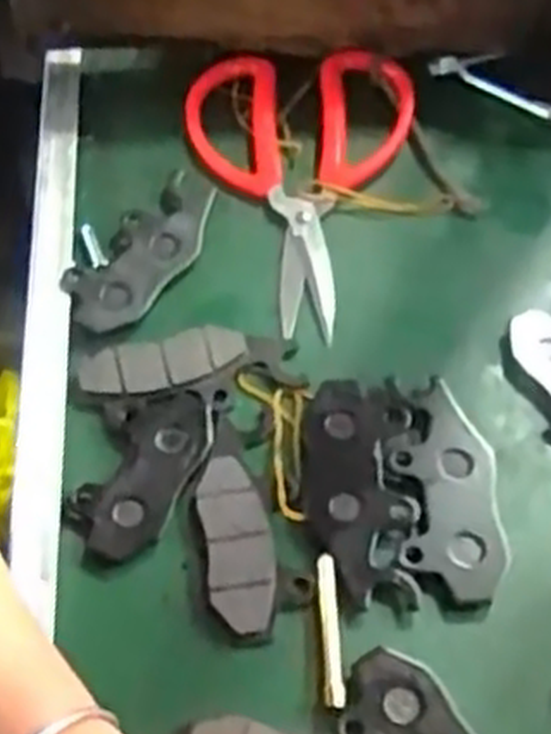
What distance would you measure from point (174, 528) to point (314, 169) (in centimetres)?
20.1

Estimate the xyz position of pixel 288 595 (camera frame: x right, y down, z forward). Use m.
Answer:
(0.005, 0.086, 0.417)

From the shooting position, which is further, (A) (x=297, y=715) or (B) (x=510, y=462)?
(B) (x=510, y=462)

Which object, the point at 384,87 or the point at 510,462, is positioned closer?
the point at 510,462

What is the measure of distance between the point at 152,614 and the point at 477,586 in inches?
4.79

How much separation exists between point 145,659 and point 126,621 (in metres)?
0.016

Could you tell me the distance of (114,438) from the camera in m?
0.452

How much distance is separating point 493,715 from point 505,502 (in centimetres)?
8.6

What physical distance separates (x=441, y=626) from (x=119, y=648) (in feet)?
0.392

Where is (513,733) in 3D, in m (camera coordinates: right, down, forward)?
(0.082, 0.126, 0.389)

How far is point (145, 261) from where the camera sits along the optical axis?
1.625ft

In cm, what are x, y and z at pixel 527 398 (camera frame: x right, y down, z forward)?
(10.3, 1.3, 46.4)

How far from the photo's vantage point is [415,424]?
452 mm

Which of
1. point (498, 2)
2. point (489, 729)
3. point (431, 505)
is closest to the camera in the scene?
point (489, 729)

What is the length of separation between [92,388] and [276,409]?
3.11 inches

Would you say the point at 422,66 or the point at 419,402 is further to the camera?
the point at 422,66

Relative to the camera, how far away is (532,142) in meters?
0.550

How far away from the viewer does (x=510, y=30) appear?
1.823 ft

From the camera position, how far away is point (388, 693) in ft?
1.286

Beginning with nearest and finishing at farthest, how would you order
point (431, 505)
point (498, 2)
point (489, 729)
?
1. point (489, 729)
2. point (431, 505)
3. point (498, 2)

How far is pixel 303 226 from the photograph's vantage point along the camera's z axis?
0.510m

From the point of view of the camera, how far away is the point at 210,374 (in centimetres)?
46.3

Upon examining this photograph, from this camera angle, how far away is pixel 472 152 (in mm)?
554
